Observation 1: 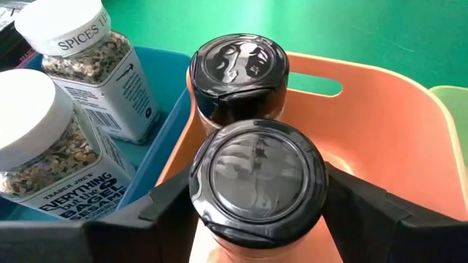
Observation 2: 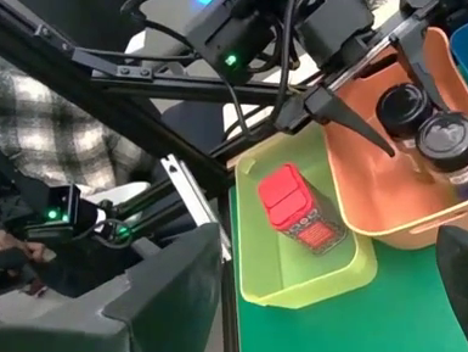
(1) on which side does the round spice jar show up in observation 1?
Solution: Left.
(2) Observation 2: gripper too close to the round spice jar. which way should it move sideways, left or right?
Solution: Left.
